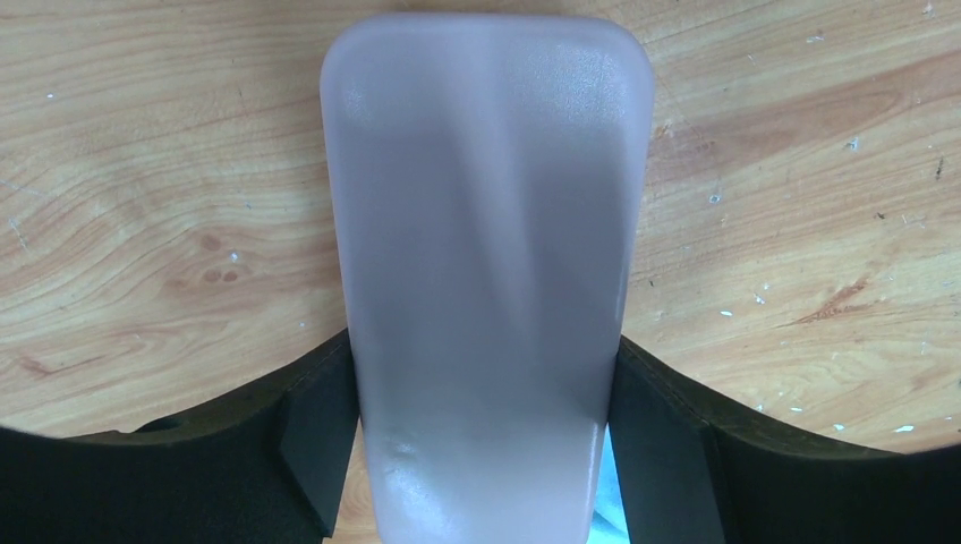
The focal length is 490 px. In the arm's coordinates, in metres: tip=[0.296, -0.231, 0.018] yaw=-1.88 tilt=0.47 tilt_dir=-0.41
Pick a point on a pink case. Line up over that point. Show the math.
Pink case: at (487, 170)
Spot straight below the gripper: (487, 337)
Offset right in the image ≈ -0.001 m
Offset up in the image ≈ 0.056 m
Image right, in the arm's axes = (cos(yaw), sin(yaw)) = (cos(-1.88), sin(-1.88)) = (-0.304, -0.953)
Image up, in the arm's axes = (-sin(yaw), cos(yaw)) = (0.953, -0.304)
Move = offset right × image right + offset up × image up = -0.001 × (-0.304, -0.953) + 0.056 × (0.953, -0.304) = (0.054, -0.016) m
Target = tip + move = (0.296, -0.231) + (0.054, -0.016) = (0.350, -0.247) m
Length of the move = √(0.054² + (-0.016)²) = 0.056 m
Lined up before the move (within 0.02 m)? 0.056 ≥ 0.02, so no
